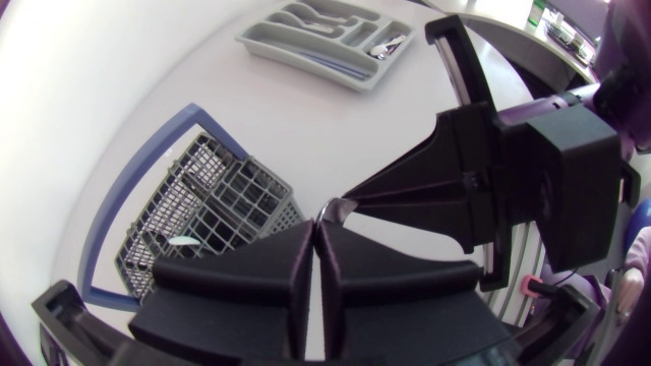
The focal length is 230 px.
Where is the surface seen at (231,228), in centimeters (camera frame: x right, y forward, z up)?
(-7.9, 19.9, -5.8)

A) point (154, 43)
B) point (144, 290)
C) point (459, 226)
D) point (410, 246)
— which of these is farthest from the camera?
point (154, 43)

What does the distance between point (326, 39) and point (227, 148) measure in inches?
13.91

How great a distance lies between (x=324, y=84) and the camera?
43.4cm

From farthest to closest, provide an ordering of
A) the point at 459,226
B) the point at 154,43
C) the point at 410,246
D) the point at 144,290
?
the point at 154,43
the point at 410,246
the point at 144,290
the point at 459,226

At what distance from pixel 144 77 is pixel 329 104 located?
0.543m

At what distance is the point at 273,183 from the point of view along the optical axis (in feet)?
0.709

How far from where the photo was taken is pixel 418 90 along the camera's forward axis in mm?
405

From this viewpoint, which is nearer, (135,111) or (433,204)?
(433,204)

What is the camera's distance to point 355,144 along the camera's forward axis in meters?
0.364

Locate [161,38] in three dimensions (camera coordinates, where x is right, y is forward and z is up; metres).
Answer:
(-0.445, 0.478, 0.368)

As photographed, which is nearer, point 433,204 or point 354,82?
point 433,204

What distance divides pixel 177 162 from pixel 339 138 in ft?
0.805

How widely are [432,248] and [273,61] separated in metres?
0.491

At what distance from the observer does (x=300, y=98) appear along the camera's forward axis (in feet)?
1.392

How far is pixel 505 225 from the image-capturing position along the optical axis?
86 mm

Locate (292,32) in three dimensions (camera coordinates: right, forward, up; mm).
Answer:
(-54, 468, 309)

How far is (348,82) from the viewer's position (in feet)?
1.273

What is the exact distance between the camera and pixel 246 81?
18.42 inches

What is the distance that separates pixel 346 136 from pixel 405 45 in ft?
0.903

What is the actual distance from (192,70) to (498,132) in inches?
26.11

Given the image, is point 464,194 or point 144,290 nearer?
point 464,194

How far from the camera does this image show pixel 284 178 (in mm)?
351
